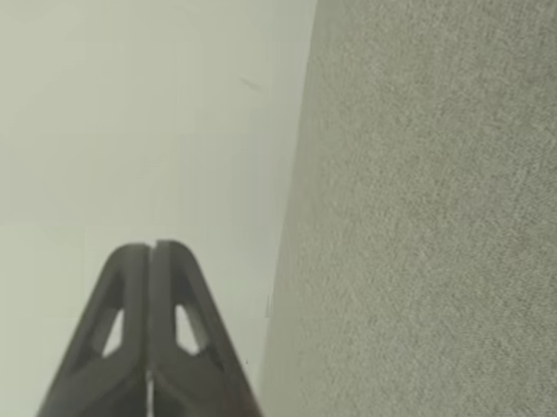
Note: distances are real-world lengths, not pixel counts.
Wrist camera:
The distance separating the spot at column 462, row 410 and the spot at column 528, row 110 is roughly 4 inches.
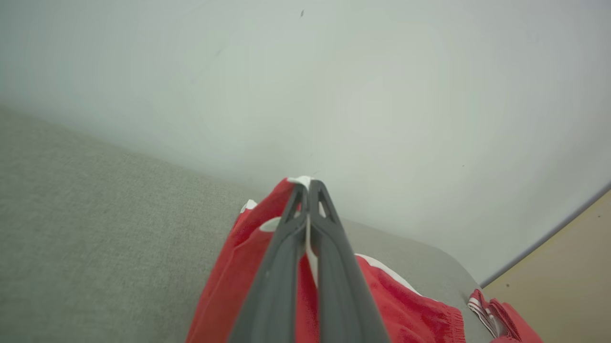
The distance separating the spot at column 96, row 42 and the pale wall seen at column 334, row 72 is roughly 14 inches.
